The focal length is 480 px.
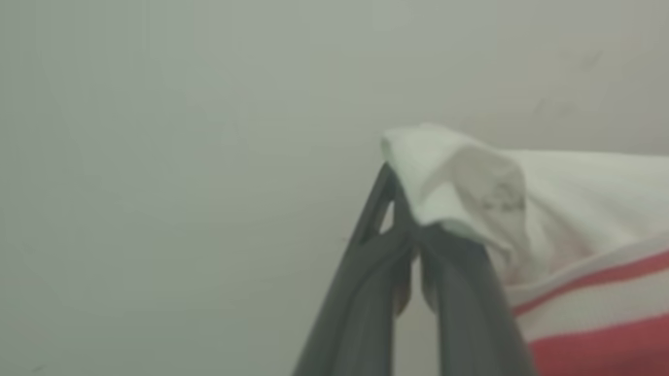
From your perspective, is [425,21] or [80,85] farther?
[80,85]

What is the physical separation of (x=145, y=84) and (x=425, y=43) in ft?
0.584

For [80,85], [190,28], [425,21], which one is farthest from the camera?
[80,85]

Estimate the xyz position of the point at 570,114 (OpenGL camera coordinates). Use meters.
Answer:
(0.133, 0.041, -0.250)

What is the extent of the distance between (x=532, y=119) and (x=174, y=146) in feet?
0.755

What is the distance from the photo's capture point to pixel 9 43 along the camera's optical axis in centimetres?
32.4

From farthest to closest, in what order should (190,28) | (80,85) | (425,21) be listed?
(80,85)
(190,28)
(425,21)

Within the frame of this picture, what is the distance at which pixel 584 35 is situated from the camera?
0.240 meters

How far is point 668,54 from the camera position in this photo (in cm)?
23.1

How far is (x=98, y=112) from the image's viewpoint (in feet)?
1.099

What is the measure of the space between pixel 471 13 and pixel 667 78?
118mm

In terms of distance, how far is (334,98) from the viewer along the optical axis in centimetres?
28.1

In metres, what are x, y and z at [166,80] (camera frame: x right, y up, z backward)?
(-0.102, 0.068, -0.313)

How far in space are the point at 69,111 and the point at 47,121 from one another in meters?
0.018

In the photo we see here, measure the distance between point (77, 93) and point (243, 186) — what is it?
0.118m

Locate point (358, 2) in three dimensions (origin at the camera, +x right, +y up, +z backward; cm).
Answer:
(1.2, 10.1, -25.3)

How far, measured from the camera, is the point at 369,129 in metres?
0.283

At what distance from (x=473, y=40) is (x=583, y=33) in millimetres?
64

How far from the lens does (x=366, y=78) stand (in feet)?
0.886

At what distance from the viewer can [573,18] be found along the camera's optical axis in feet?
0.785

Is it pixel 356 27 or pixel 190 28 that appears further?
pixel 190 28

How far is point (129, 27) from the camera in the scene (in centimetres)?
30.0
